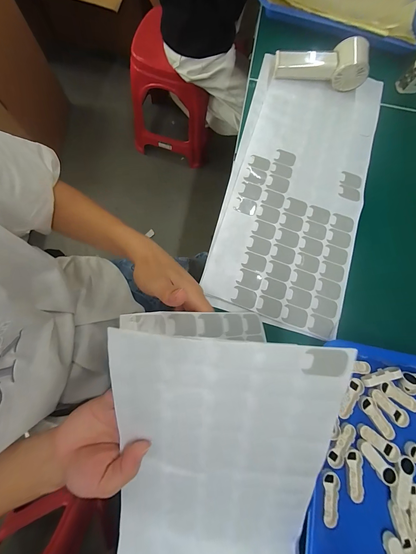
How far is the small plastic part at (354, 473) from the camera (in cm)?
29.4
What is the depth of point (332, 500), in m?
0.28
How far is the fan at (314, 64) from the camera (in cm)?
42.9
